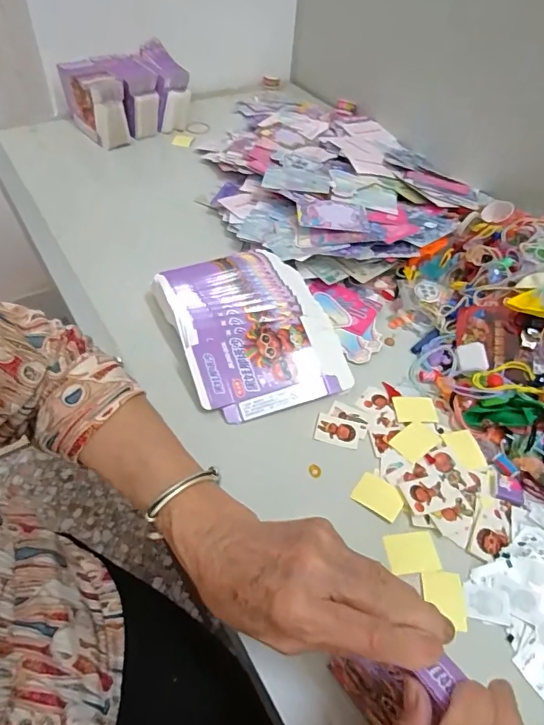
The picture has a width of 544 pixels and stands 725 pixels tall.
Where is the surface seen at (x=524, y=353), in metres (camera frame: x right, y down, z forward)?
(0.252, -0.009, 0.467)

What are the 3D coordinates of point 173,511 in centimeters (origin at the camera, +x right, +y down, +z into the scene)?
(-6.1, 9.3, 29.2)

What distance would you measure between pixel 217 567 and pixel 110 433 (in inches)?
4.69

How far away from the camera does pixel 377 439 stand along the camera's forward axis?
0.432 metres

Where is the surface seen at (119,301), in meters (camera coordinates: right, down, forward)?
(-0.253, -0.101, 0.775)

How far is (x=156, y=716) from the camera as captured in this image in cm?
38.6

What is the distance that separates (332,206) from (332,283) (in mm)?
109

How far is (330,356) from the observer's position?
46.5 cm

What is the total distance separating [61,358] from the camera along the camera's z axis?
332mm

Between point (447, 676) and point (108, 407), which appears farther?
point (108, 407)

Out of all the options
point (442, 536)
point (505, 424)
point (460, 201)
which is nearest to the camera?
point (442, 536)

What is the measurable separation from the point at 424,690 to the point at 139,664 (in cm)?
28.0

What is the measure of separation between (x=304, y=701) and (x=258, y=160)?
666 millimetres

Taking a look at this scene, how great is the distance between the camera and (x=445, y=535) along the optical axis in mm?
376

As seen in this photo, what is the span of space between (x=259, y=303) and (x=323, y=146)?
16.75 inches

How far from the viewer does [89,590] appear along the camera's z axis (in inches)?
15.27

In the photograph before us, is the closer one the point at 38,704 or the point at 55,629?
the point at 38,704

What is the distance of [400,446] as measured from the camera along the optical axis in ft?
1.399

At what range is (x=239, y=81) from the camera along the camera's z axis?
1.069 metres

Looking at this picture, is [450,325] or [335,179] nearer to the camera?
[450,325]

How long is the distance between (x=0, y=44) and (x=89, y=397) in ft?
3.203

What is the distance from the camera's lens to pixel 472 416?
0.447 m

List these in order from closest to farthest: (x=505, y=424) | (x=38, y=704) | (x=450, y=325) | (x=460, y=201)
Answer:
(x=38, y=704) < (x=505, y=424) < (x=450, y=325) < (x=460, y=201)
